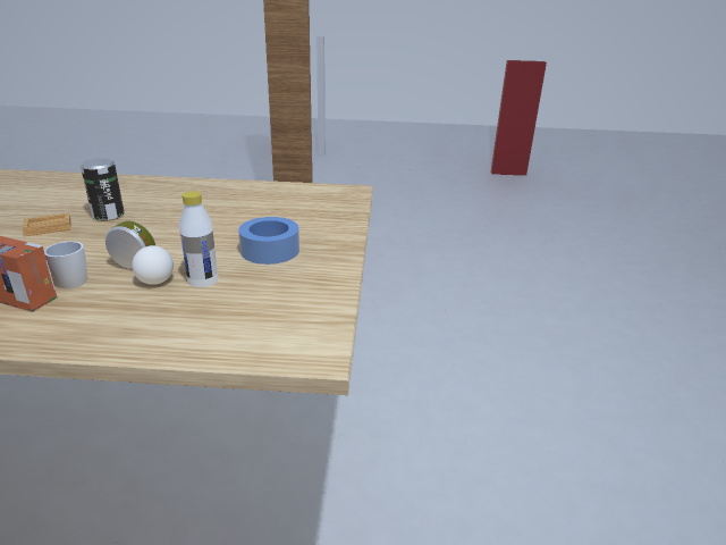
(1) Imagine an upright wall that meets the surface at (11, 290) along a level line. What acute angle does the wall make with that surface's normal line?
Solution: approx. 90 deg
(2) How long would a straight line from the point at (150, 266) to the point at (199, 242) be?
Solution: approx. 9.1 centimeters
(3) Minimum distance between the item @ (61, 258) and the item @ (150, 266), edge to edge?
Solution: approx. 8.0 centimeters
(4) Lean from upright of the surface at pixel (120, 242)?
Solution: approx. 0 deg
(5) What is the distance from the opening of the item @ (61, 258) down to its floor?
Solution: approx. 6.0 centimeters
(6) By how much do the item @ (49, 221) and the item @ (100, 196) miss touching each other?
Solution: approx. 4.2 centimeters
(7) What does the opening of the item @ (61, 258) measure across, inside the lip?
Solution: approx. 5.3 centimeters
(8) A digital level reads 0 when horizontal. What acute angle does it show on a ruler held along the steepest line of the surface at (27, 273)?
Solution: approx. 90 deg
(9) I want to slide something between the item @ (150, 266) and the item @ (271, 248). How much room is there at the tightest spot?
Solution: approx. 13.3 centimeters
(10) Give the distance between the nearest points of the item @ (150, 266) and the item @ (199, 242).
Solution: approx. 2.0 centimeters
